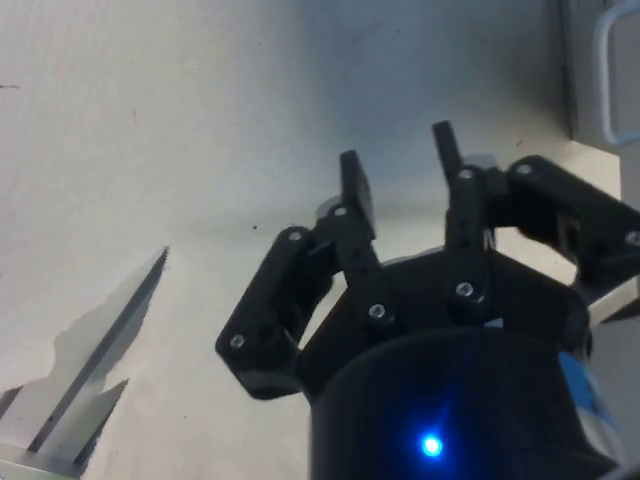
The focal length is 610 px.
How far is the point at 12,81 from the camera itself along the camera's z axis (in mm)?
382

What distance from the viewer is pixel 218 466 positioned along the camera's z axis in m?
0.57

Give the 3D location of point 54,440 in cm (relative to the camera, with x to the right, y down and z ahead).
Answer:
(-21.4, 15.2, 49.1)

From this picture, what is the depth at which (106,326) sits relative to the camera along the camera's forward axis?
472 mm

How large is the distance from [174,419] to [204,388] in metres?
0.04

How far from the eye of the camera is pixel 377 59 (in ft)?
1.57

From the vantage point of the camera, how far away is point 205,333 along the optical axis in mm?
511

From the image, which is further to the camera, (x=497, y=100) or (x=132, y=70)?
(x=497, y=100)

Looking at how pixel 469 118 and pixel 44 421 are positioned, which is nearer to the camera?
pixel 44 421

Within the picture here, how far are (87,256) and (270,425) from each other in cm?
24.4

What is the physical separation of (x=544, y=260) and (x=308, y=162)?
0.30 metres

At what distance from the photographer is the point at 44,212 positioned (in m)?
0.42

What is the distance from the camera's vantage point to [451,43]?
1.643 ft

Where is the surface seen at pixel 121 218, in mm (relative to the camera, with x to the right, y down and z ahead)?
(-146, -23, 444)

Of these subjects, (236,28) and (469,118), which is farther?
(469,118)

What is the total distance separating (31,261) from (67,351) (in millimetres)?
79

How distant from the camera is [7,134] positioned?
0.39 m
